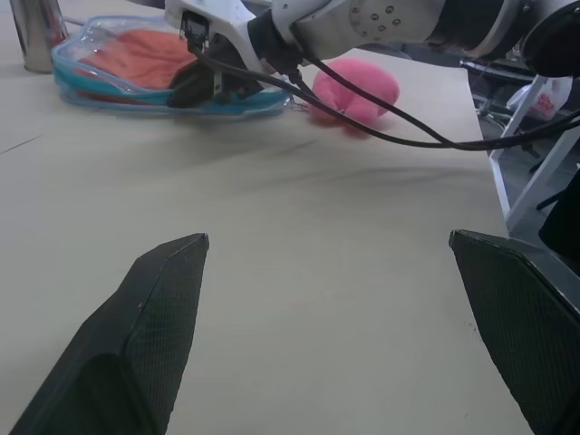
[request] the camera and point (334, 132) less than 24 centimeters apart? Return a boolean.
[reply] false
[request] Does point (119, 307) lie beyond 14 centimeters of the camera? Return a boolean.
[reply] false
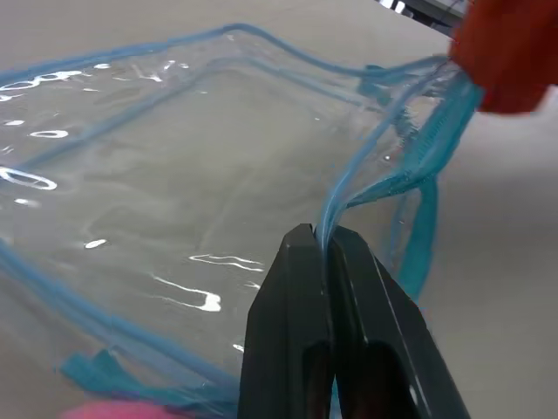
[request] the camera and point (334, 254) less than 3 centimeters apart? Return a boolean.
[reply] false
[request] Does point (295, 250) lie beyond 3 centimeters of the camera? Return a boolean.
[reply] true
